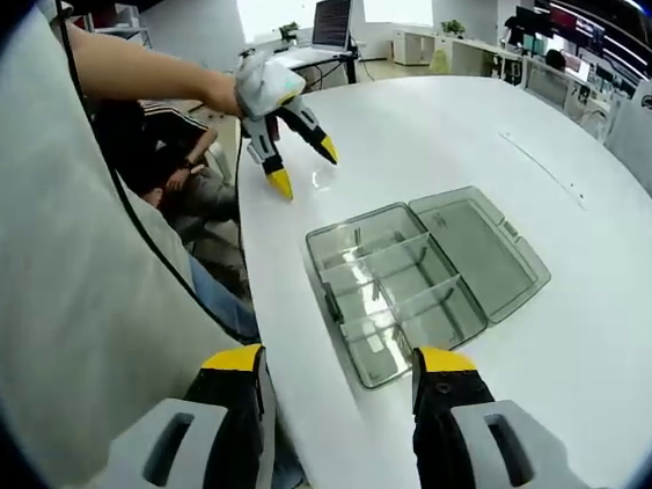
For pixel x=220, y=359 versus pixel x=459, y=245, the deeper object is pixel x=459, y=245.
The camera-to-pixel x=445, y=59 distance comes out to 2.6 meters.
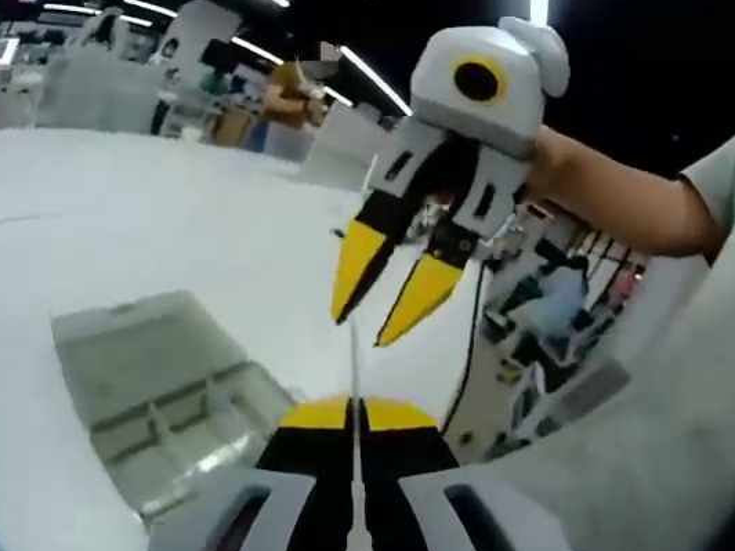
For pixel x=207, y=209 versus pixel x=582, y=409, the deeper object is pixel x=582, y=409.
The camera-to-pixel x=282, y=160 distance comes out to 1.4 meters.
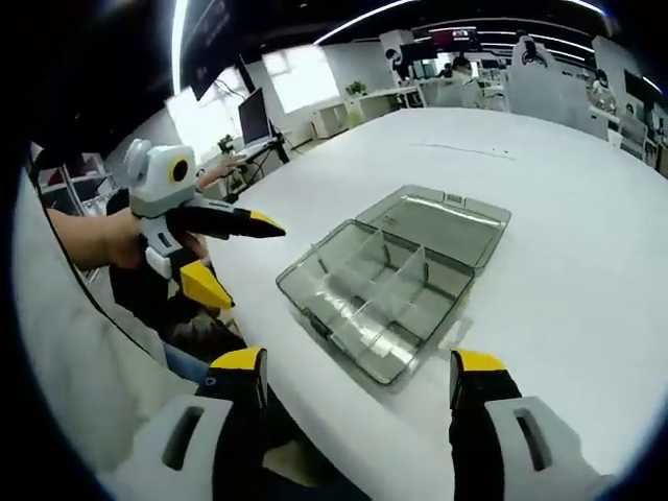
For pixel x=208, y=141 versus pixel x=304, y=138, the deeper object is pixel x=304, y=138.
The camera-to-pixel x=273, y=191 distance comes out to 0.6 meters.
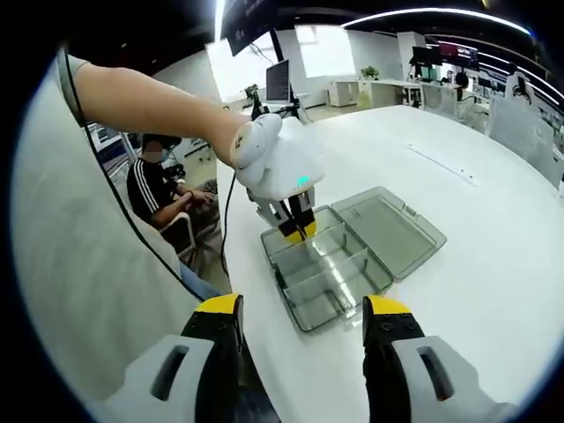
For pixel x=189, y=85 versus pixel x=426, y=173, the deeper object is pixel x=189, y=85.
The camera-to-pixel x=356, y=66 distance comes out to 3.6 meters.
